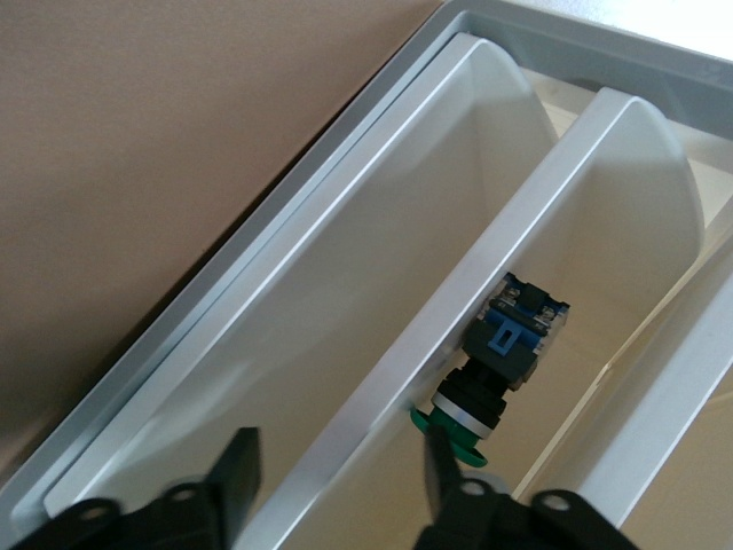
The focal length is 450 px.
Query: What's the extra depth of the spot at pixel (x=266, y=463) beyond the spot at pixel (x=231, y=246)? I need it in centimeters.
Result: 7.6 cm
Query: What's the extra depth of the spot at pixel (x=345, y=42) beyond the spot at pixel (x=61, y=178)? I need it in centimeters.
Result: 4.4 cm
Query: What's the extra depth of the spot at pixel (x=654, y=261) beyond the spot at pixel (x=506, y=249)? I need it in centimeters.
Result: 6.8 cm
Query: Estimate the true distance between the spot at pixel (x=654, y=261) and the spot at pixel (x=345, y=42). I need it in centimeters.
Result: 18.8 cm
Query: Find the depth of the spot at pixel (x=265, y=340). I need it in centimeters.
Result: 18.1 cm
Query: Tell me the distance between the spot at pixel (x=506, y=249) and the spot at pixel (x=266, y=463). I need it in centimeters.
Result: 17.2 cm
